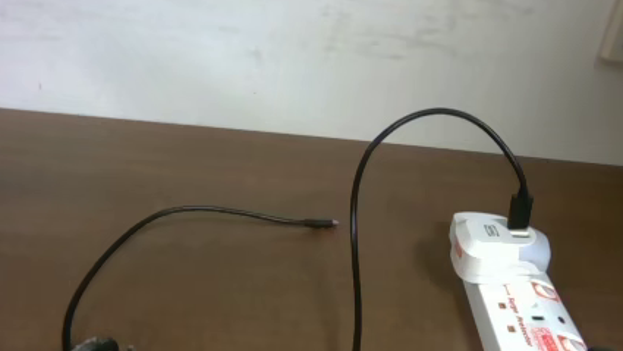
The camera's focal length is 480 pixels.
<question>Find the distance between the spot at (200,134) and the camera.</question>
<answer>Approx. 0.612 m.</answer>
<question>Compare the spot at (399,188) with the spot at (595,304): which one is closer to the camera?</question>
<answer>The spot at (595,304).</answer>
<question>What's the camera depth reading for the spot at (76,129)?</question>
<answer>Approx. 0.600 m.</answer>
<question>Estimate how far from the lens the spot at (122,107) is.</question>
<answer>Approx. 0.631 m.</answer>
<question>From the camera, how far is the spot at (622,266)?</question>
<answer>Approx. 0.417 m.</answer>
